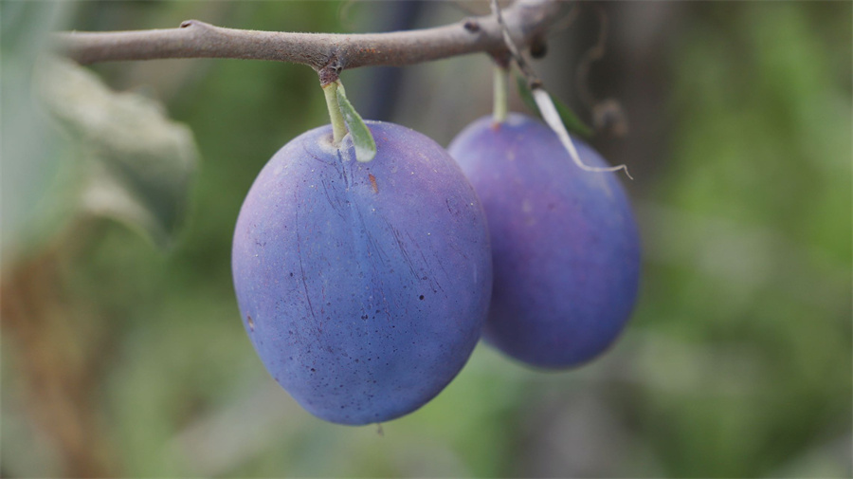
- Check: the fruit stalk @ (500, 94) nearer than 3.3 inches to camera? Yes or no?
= no
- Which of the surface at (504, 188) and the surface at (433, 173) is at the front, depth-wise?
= surface at (433, 173)
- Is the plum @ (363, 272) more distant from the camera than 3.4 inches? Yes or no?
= yes
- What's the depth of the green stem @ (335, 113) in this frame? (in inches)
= 6
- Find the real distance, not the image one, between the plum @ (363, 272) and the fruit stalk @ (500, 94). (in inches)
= 2
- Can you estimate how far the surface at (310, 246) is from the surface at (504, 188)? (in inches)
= 2
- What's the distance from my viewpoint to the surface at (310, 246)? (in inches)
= 6
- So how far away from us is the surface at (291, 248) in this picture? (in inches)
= 6
